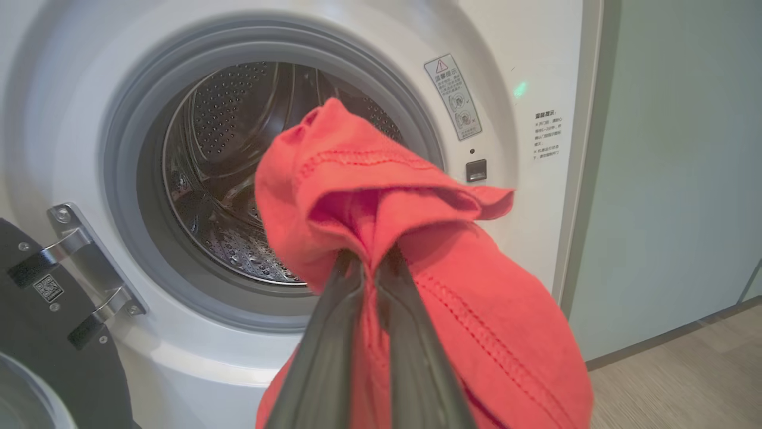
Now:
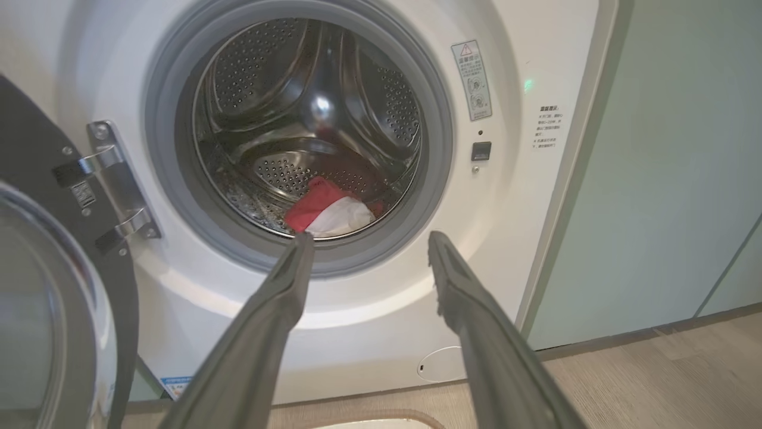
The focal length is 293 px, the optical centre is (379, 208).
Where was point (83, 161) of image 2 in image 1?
[46, 251]
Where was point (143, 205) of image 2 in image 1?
[120, 283]
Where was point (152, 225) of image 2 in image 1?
[134, 302]
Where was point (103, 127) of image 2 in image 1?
[64, 211]
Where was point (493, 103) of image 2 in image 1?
[482, 118]
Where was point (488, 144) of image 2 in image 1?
[483, 162]
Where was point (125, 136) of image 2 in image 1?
[88, 214]
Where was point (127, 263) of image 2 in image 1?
[110, 349]
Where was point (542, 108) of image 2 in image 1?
[537, 115]
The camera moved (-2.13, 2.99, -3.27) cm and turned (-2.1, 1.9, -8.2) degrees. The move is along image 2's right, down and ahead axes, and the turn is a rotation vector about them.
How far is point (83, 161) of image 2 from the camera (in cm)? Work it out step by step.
In image 1: (46, 251)
Lens distortion: too large to triangulate
Estimated depth ≈ 25.5 cm
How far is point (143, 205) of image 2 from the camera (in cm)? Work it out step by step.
In image 1: (120, 283)
Lens distortion: too large to triangulate
Estimated depth ≈ 31.9 cm
